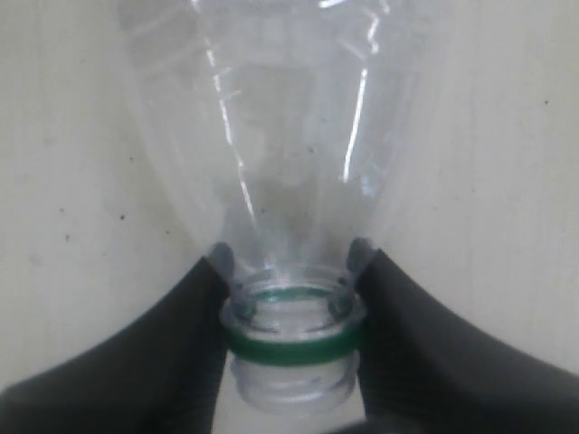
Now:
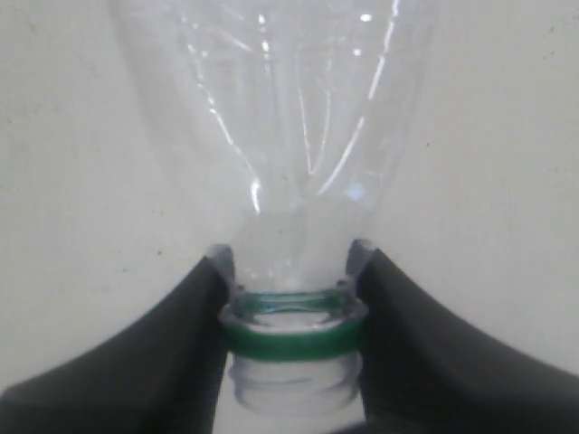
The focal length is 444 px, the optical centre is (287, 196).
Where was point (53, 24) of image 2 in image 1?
out of view
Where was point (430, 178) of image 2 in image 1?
[537, 143]
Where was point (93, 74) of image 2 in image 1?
out of view
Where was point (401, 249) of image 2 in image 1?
[477, 240]
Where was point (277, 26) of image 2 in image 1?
out of view
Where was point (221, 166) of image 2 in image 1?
[230, 91]
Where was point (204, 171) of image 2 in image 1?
[205, 95]
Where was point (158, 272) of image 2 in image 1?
[123, 235]
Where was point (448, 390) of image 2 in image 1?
on the gripper
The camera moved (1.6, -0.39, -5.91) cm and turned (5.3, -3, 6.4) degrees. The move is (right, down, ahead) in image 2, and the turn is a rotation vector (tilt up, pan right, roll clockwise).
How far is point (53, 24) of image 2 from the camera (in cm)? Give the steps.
Same point in image 1: out of view, so can't triangulate
Depth ≈ 19.4 cm
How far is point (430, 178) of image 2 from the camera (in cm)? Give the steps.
Same point in image 1: (537, 143)
Lens distortion: small
Without the rotation = (537, 143) rotated by (-5.3, 3, -6.4) degrees = (560, 154)
Shift in x = 560 - 430 = 130 px
Pixels from centre = 560 - 287 = 273 px
Depth = (focal length × move right - pixels from centre × move ahead) / shift = (444 × 1.6 - 273 × (-5.91)) / 130 = (710.4 - (-1613.43)) / 130 = 2323.83 / 130 = 17.9 cm
